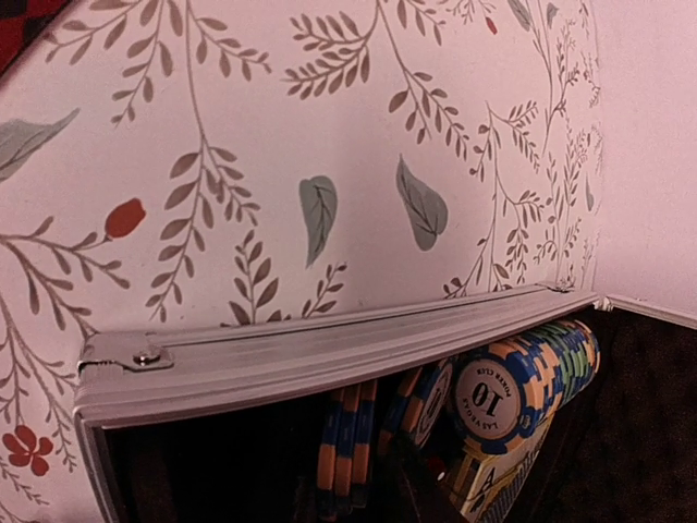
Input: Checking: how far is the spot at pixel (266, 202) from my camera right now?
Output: 3.4 in.
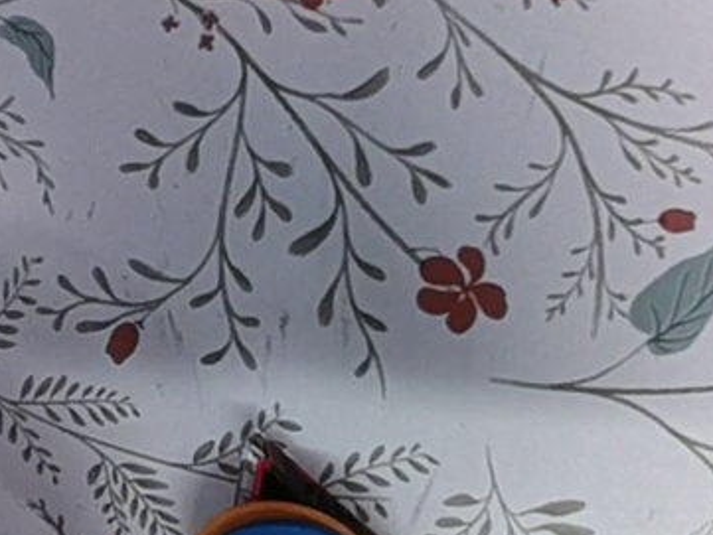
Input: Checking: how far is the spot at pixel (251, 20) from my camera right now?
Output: 5.6 in.
